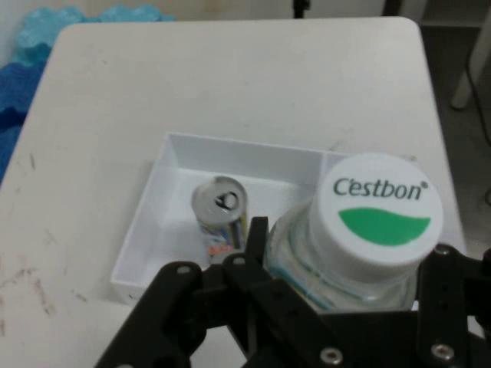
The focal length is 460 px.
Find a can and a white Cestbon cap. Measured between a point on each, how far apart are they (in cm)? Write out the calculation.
Can: at (219, 202), depth ≈ 43.5 cm
White Cestbon cap: at (376, 216), depth ≈ 12.7 cm
Gap in the image plane ≈ 6.2 cm
Depth gap = 43.5 − 12.7 = 30.8 cm
Total distance = √(gap in the image plane² + depth gap²) = √(6.2² + 30.8²) = 31.4 cm
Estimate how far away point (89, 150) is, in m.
0.632
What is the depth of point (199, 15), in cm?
120.0
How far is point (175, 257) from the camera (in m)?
0.536
